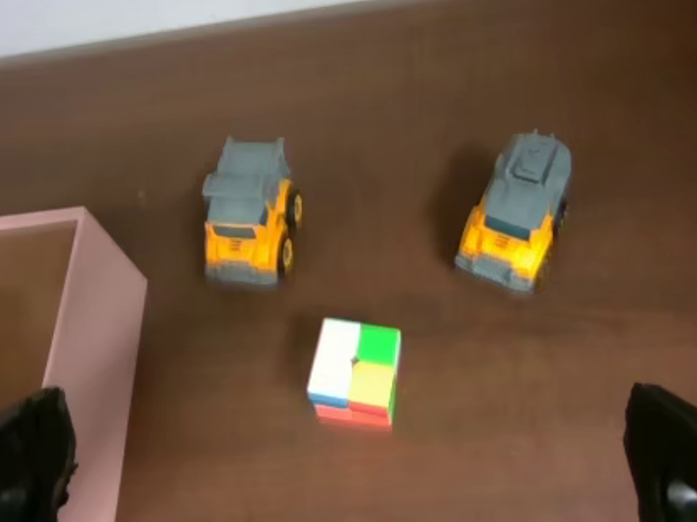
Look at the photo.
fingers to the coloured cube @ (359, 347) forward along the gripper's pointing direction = 0.20 metres
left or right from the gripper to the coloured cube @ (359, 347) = Right
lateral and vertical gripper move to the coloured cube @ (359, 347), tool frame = Right 0.01 metres, down 0.14 metres
